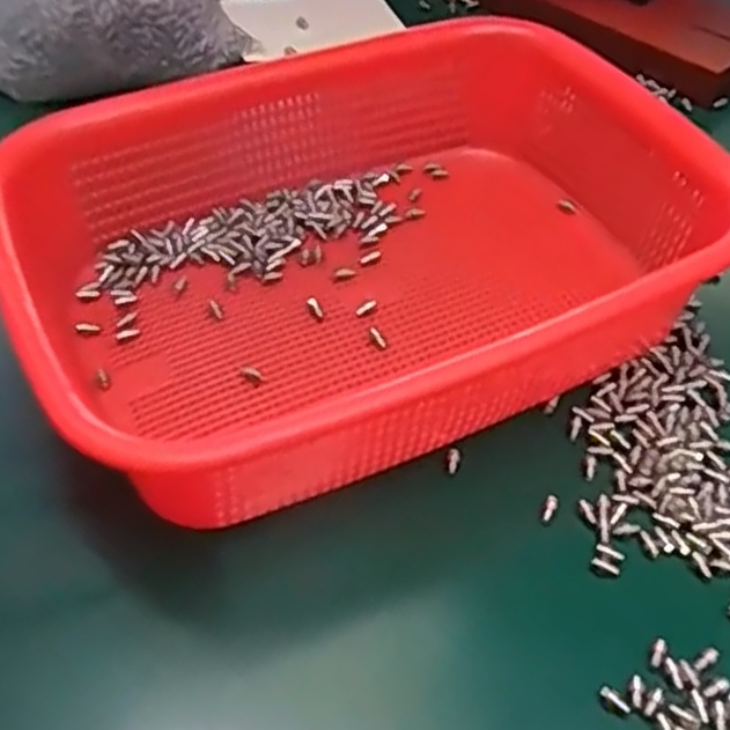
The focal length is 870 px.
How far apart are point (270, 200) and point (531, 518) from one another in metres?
0.20

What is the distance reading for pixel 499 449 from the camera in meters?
0.34

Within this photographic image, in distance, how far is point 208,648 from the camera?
18.56 inches

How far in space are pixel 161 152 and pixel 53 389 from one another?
173 millimetres

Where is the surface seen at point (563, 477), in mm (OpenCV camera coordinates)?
(77, 43, 337)

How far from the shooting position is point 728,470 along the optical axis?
33.8 centimetres

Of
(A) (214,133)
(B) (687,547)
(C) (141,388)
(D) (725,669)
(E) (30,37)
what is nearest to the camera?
(D) (725,669)

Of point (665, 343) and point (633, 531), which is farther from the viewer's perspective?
point (665, 343)

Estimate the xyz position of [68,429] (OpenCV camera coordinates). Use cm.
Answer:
(-8.8, 1.9, 26.1)

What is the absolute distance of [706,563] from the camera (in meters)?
0.31

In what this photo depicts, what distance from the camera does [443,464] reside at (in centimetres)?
34.2

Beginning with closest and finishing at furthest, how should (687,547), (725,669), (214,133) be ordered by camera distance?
(725,669) → (687,547) → (214,133)

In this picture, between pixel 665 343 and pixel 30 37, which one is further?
pixel 30 37

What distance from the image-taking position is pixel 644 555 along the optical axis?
0.32m

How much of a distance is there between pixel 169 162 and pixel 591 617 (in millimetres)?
270

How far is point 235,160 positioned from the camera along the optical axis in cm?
42.3

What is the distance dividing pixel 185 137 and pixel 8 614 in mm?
247

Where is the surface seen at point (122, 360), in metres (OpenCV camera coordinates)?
(-0.103, -0.002, 0.373)

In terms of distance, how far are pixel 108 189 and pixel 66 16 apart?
0.11 meters

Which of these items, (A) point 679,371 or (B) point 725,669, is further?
(A) point 679,371

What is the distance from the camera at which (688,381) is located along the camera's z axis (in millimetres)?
367

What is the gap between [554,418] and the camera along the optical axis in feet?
1.17

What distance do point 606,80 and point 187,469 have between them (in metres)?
0.27
